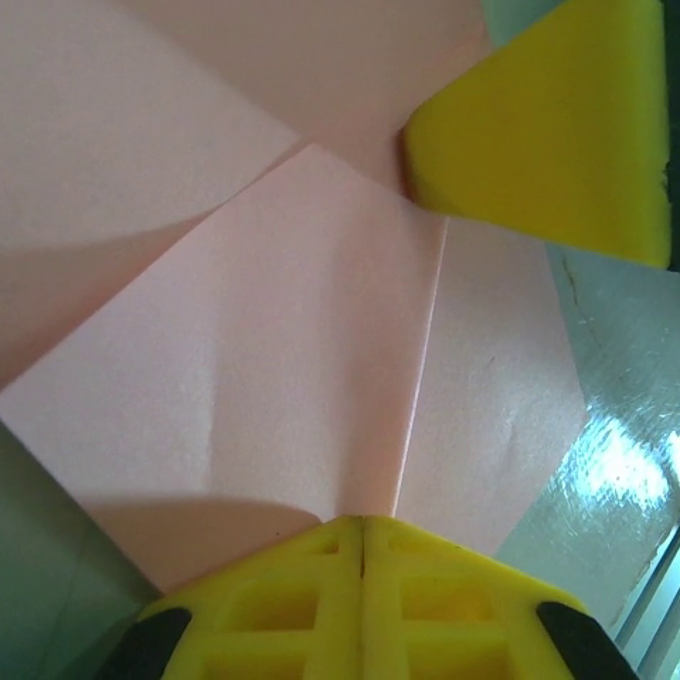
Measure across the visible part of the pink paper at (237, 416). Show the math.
Physical size ≈ 6.7 cm
Edges: (105, 529), (440, 245)
Size in the image = √((440 − 105)² + (529 − 245)²) = 439 px
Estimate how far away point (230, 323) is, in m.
0.07
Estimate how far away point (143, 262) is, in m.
0.07
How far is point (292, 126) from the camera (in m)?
0.08
